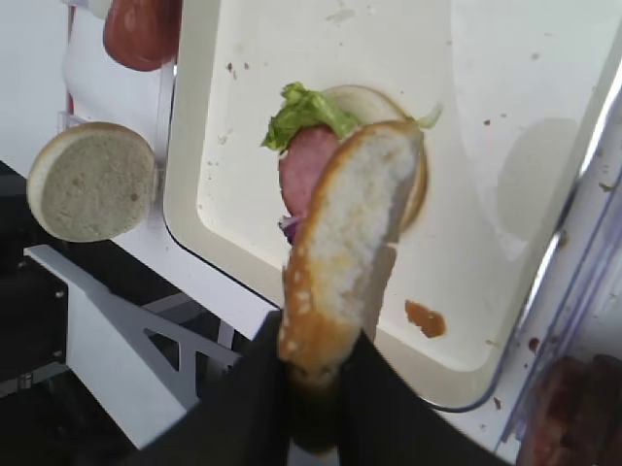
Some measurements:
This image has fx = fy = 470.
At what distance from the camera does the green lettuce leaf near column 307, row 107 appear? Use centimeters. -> 24.1 cm
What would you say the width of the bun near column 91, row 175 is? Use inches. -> 3.4 in
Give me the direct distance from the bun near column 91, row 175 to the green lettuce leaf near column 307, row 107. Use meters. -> 0.186 m
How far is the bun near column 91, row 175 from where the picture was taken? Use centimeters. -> 34.1 cm
